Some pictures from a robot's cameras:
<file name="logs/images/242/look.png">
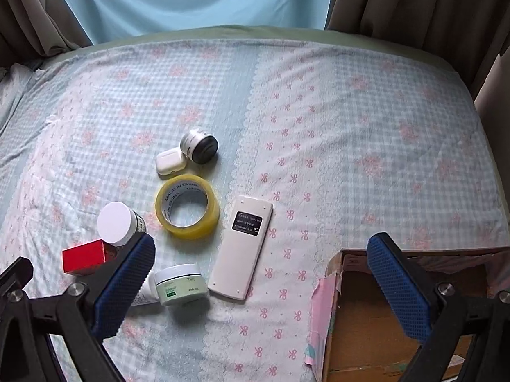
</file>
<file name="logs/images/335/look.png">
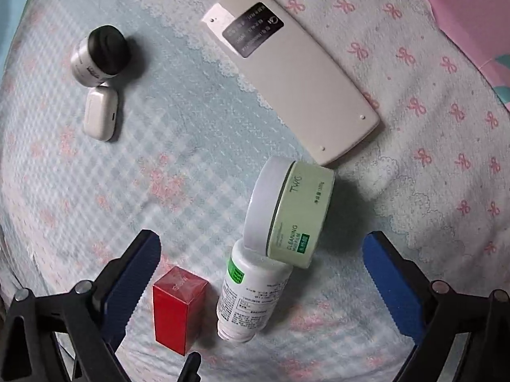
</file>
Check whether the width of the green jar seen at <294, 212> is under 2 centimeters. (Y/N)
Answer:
N
